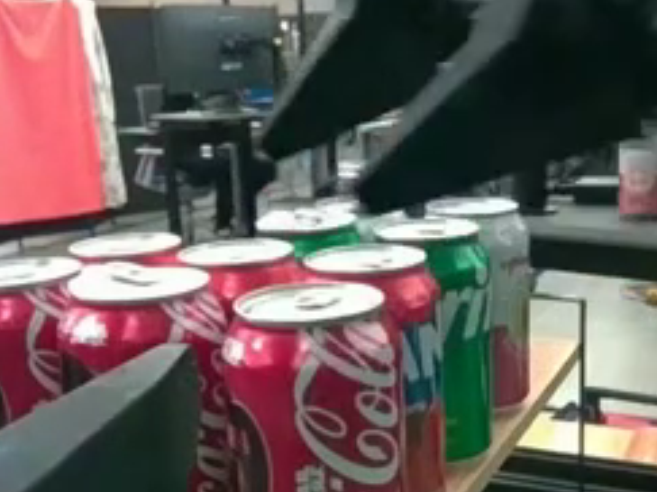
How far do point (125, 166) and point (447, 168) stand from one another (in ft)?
18.365

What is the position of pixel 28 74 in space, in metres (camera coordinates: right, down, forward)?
(-1.713, -0.991, 5.196)

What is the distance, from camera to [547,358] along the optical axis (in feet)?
1.936

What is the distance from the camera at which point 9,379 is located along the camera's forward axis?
366 millimetres

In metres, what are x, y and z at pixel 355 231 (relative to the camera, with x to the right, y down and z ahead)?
(0.015, -0.008, 0.467)

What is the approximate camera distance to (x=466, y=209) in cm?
50.1

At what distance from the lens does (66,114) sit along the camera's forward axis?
539.4cm

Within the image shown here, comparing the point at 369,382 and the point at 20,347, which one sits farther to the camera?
the point at 20,347

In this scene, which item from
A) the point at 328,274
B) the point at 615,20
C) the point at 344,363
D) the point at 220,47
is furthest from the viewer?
the point at 220,47

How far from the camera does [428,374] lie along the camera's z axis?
0.373 m

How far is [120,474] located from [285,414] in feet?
0.719

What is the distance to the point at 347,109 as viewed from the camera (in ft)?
0.975

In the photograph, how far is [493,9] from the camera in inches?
8.66

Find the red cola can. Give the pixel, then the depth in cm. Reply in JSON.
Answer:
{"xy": [309, 447], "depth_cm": 30.6}

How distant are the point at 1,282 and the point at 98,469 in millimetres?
315

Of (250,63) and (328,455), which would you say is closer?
(328,455)

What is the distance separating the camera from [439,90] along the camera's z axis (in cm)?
22.1

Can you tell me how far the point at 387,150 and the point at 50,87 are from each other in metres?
5.409
